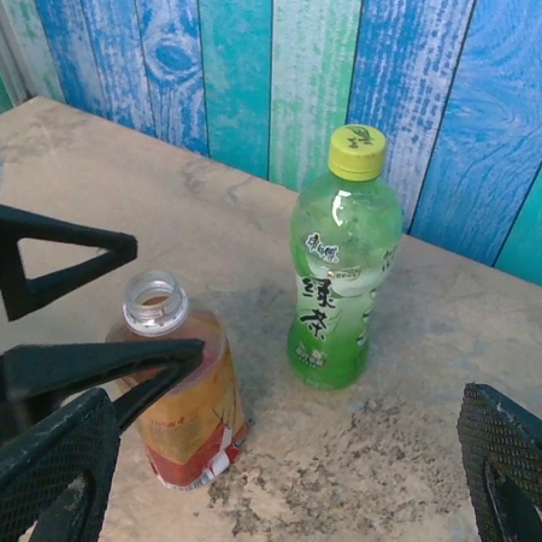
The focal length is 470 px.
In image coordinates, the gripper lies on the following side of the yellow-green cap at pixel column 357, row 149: left.
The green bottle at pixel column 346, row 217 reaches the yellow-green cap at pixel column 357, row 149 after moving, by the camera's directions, 0.3 centimetres right, 3.3 centimetres up and 1.8 centimetres back.
